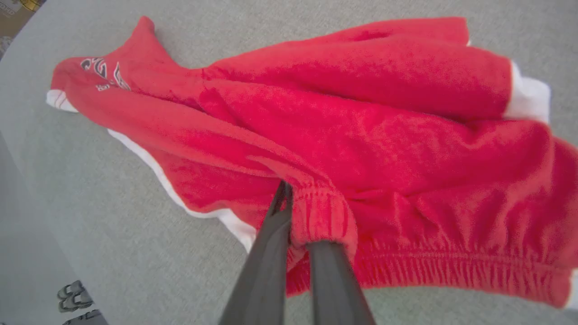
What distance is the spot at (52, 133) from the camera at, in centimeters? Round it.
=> The camera is 25 cm from the spot at (52, 133).
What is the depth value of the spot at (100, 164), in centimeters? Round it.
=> 21 cm.
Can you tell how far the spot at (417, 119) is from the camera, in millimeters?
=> Close to 127 mm.
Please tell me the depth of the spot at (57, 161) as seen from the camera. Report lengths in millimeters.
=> 231 mm, roughly.
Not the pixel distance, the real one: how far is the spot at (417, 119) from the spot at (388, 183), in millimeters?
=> The distance is about 40 mm.
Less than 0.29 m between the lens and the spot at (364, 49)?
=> Yes
